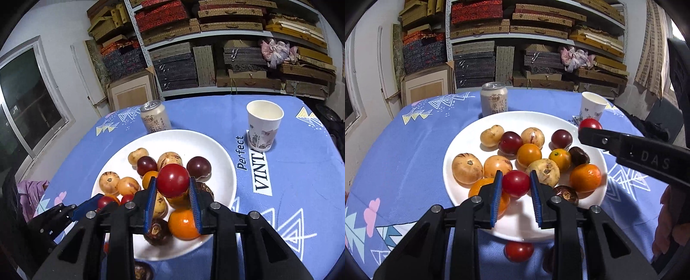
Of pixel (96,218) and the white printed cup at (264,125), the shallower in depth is pixel (96,218).
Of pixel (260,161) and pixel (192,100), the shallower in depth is pixel (260,161).
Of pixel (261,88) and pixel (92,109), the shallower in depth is pixel (261,88).
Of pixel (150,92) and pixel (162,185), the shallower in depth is pixel (162,185).
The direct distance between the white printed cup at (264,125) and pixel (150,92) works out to 118.4 centimetres.
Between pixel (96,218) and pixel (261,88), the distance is 130.2 centimetres.
